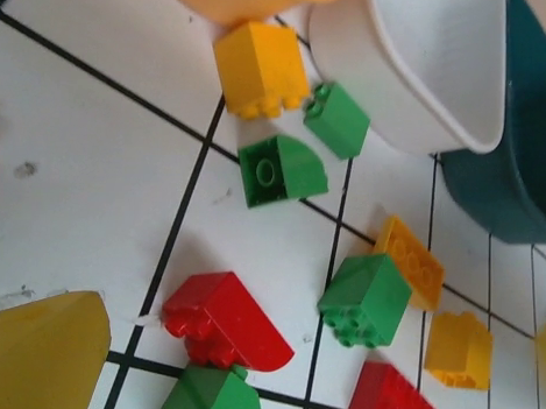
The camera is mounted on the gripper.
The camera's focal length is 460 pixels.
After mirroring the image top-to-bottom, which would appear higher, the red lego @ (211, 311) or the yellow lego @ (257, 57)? the red lego
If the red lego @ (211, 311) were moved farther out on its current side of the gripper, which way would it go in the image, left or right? left
